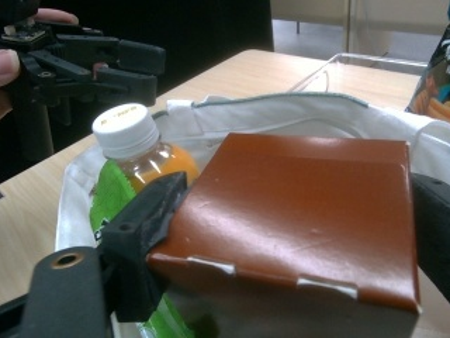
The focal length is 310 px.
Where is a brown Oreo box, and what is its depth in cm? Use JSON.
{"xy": [283, 258], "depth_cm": 6.5}
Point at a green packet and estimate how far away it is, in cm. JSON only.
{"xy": [111, 179], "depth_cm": 14.4}
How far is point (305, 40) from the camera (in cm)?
238.7
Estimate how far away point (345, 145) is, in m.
0.095
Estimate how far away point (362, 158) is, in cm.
8.9
